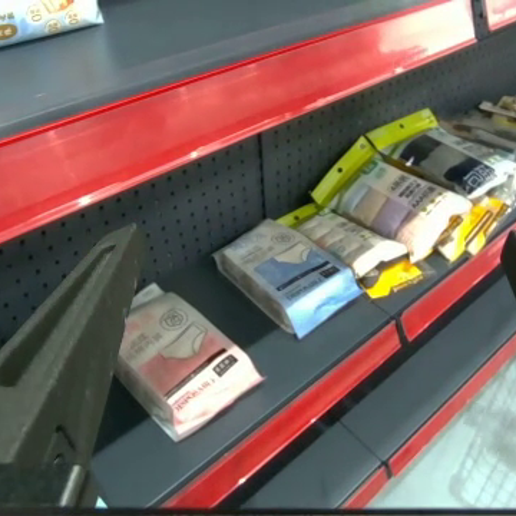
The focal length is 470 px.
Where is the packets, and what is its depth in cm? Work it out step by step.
Location: (177, 366)
Edge pixels: (133, 397), (213, 326)
Apparent span = sqrt((213 - 133)**2 + (397 - 326)**2) = 107 px
True span ~ 13.1 cm
Depth = focal length * true span / apparent span = 470 * 13.1 / 107 = 57.5 cm
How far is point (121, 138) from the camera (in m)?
0.242
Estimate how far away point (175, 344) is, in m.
0.606
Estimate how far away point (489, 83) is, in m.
1.093
